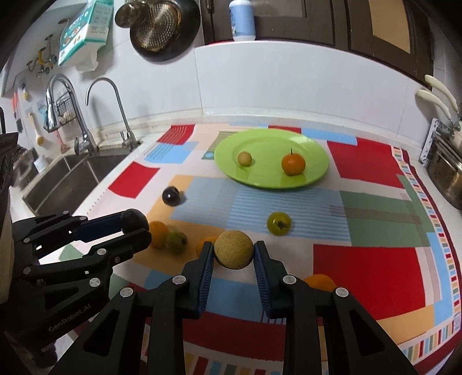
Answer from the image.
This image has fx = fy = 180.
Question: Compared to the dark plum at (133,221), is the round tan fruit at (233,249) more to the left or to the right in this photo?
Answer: right

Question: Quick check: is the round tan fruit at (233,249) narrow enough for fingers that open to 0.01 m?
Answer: no

